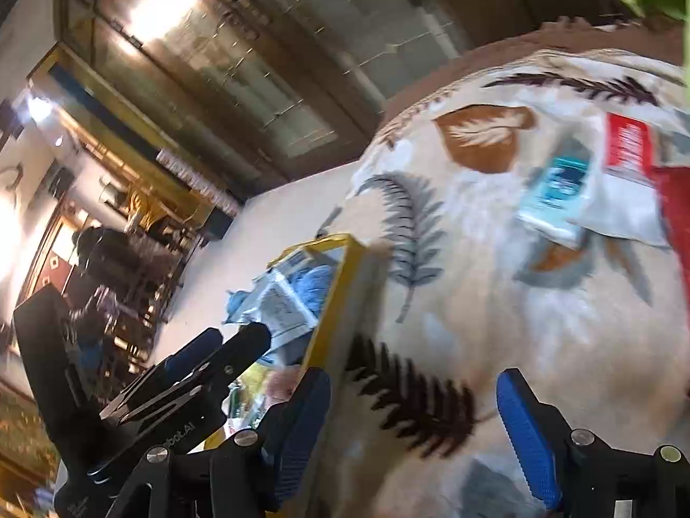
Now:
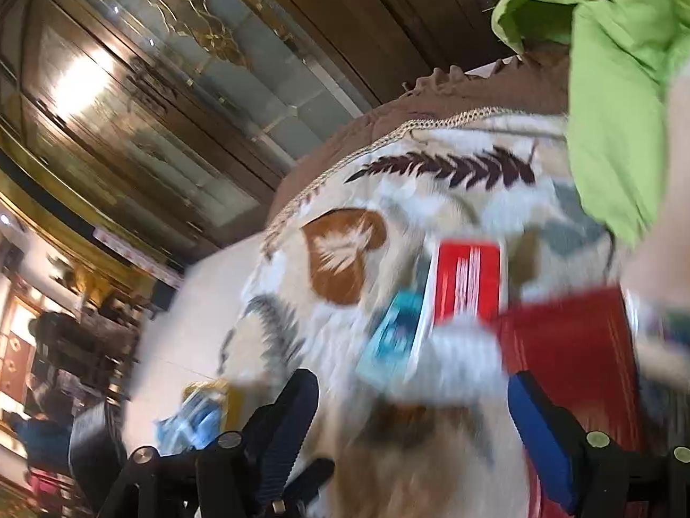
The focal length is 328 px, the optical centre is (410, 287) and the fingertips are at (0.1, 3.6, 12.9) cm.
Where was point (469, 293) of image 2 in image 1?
[632, 153]
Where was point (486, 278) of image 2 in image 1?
[645, 145]
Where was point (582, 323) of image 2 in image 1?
out of view
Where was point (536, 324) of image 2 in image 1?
out of view
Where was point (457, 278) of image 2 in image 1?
[623, 141]
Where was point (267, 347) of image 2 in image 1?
[390, 214]
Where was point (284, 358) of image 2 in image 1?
[413, 221]
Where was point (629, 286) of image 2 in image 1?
out of view
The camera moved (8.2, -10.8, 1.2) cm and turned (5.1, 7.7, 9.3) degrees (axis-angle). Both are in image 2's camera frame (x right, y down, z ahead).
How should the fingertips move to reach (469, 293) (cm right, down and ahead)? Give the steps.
In image 1: (632, 153)
Lens distortion: too large to triangulate
Depth ≈ 19.6 cm
Right of the camera = (x - centre x) · depth / focal length = (469 - 410) · 19.6 / 328 = 3.5 cm
Down from the camera = (y - centre y) · depth / focal length = (293 - 287) · 19.6 / 328 = 0.4 cm
Offset = (right, down, depth) - fingertips = (3.5, 0.4, 19.6) - (0.1, 3.6, 12.9) = (3.4, -3.2, 6.7) cm
Would the fingertips close on that exact spot? no
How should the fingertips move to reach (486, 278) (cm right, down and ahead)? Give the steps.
In image 1: (645, 145)
Lens distortion: too large to triangulate
Depth ≈ 19.5 cm
Right of the camera = (x - centre x) · depth / focal length = (486 - 410) · 19.5 / 328 = 4.5 cm
Down from the camera = (y - centre y) · depth / focal length = (278 - 287) · 19.5 / 328 = -0.5 cm
Offset = (right, down, depth) - fingertips = (4.5, -0.5, 19.5) - (0.1, 3.6, 12.9) = (4.4, -4.1, 6.6) cm
Would the fingertips close on that exact spot? no
